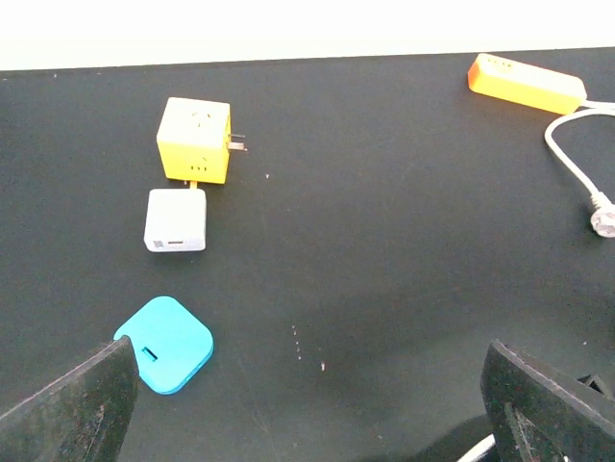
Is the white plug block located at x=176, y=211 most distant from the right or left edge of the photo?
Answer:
right
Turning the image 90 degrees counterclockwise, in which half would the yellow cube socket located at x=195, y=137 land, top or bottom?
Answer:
bottom
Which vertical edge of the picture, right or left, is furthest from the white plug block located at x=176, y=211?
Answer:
right
